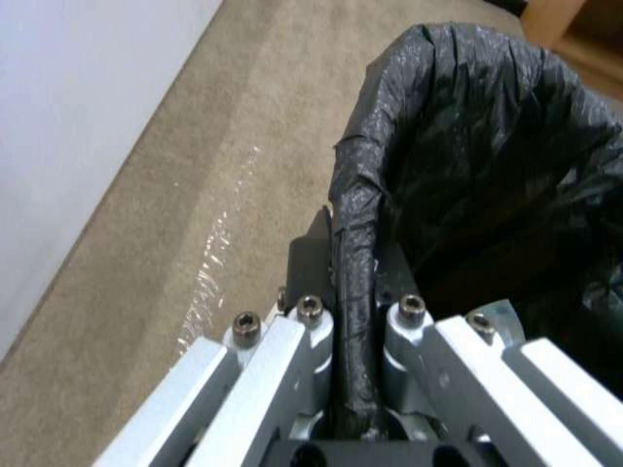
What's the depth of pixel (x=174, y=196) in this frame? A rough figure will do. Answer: ~0.58 meters.
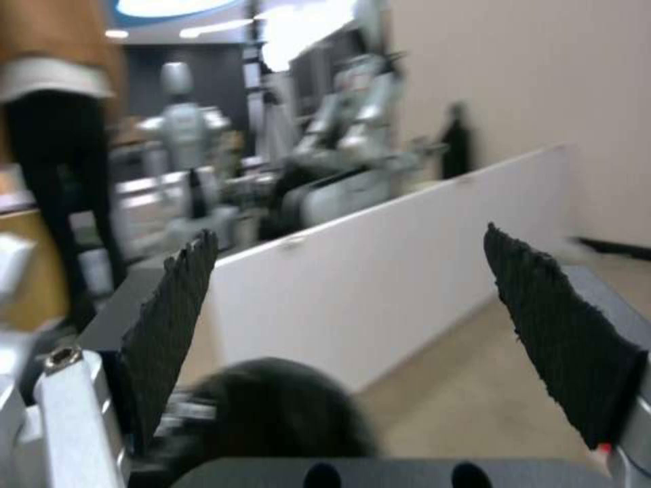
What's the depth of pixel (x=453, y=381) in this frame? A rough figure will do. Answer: ~0.99 meters.
